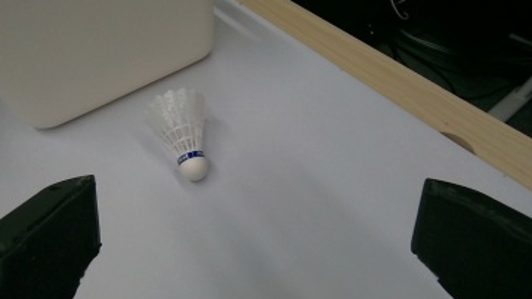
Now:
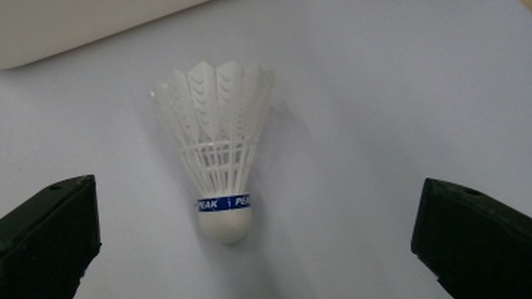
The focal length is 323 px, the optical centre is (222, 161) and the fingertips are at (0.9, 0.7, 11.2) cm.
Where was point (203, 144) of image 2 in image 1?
[176, 127]
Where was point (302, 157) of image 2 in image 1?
[229, 139]
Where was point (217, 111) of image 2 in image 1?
[180, 111]
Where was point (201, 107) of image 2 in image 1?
[172, 110]
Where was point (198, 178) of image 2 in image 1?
[175, 148]
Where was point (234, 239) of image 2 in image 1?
[198, 177]
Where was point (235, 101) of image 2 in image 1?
[187, 105]
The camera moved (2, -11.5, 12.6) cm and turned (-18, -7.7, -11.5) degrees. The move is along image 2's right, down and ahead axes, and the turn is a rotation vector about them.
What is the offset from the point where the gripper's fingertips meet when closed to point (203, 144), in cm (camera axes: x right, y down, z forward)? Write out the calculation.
In image 1: (176, 127)
Lens distortion: small
Corrected for the turn = (176, 127) rotated by (18, 7.7, 11.5) degrees = (237, 13)
Parallax in y = 13 - 144 = -131 px
Pixels from centre = 13 - 161 = -148 px
Depth = (focal length · move down - pixels from centre · move ahead) / parallax = (323 · (-11.5) - (-148) · 12.6) / (-131) = (-3714.5 - (-1864.8)) / (-131) = -1849.7 / (-131) = 14.1 cm
Right of the camera = (x - centre x) · depth / focal length = (203 - 222) · 14.1 / 323 = -0.8 cm
Down from the camera = (y - centre y) · depth / focal length = (144 - 161) · 14.1 / 323 = -0.7 cm
From the fingertips = (right, down, depth) - fingertips = (-0.8, -0.7, 14.1) - (0.9, 0.7, 11.2) = (-1.7, -1.4, 2.9) cm
If I closed now, would that point be between the fingertips? no
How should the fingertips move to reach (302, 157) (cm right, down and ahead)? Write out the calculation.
In image 1: (229, 139)
Lens distortion: small
Corrected for the turn = (229, 139) rotated by (18, 7.7, 11.5) degrees = (291, 37)
Parallax in y = 37 - 157 = -120 px
Pixels from centre = 37 - 161 = -124 px
Depth = (focal length · move down - pixels from centre · move ahead) / parallax = (323 · (-11.5) - (-124) · 12.6) / (-120) = (-3714.5 - (-1562.4)) / (-120) = -2152.1 / (-120) = 17.9 cm
Right of the camera = (x - centre x) · depth / focal length = (302 - 222) · 17.9 / 323 = 4.4 cm
Down from the camera = (y - centre y) · depth / focal length = (157 - 161) · 17.9 / 323 = -0.2 cm
From the fingertips = (right, down, depth) - fingertips = (4.4, -0.2, 17.9) - (0.9, 0.7, 11.2) = (3.5, -0.9, 6.7) cm
If I closed now, would that point be between the fingertips? no
